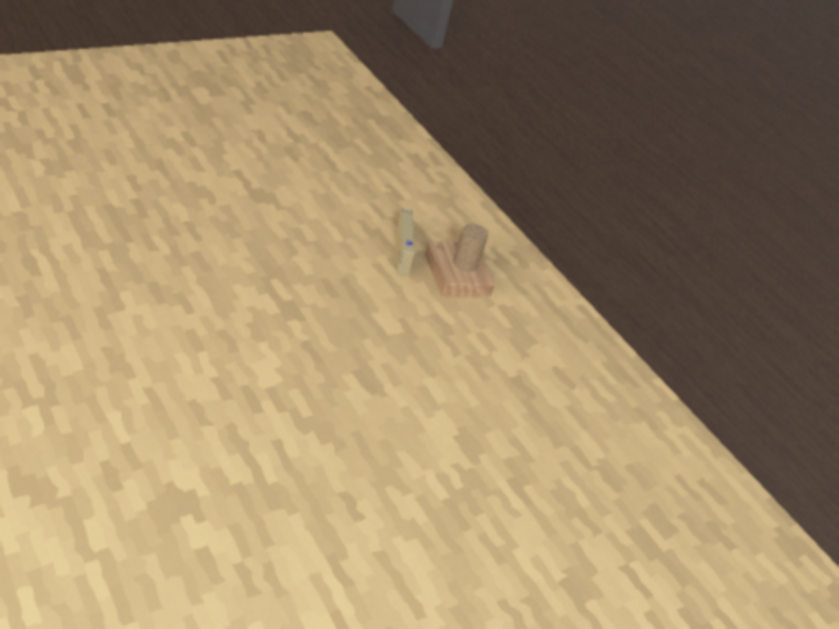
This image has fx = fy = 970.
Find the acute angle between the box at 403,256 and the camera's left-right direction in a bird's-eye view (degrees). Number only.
88
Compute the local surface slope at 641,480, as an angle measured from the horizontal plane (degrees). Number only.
0
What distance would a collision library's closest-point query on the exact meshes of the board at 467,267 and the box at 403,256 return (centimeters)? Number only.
1.9
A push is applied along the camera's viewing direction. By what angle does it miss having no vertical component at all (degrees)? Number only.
41
